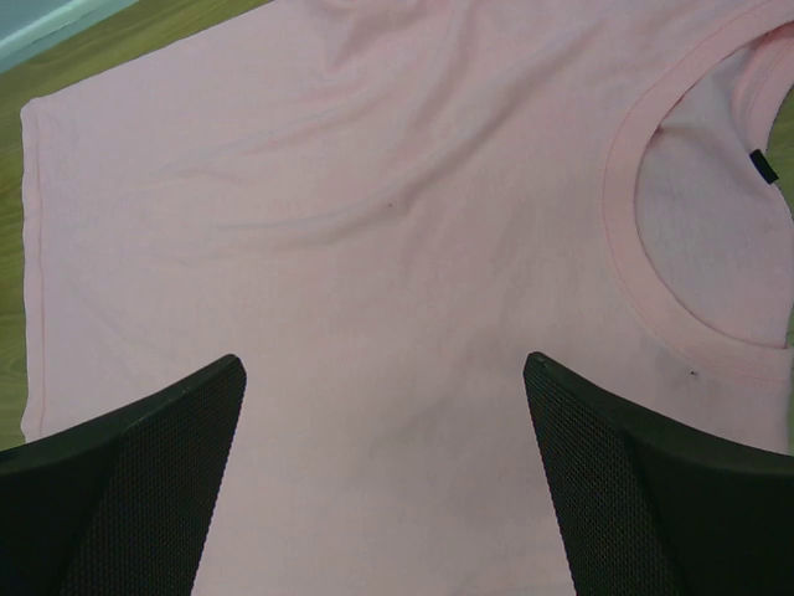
> So, the small black tag near (757, 155) or the pink hem near (710, 350), which would you say is farther from the gripper's fingertips?
The small black tag
> The pink hem near (710, 350) stays where it is. Does the pink t-shirt near (381, 199) need to be moved left or right to reach it?
Right
> Which vertical direction in the frame gets the pink t-shirt near (381, 199) over to the pink hem near (710, 350)?
Down
